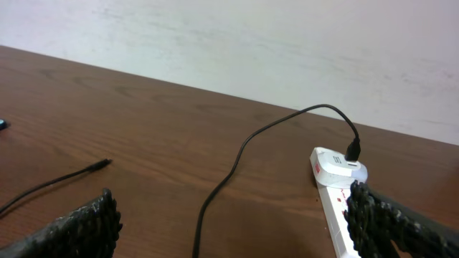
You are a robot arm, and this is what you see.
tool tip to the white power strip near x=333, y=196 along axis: 182 mm.
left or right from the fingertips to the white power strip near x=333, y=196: Right.
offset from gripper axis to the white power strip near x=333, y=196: Right by 146 mm, then down by 148 mm.
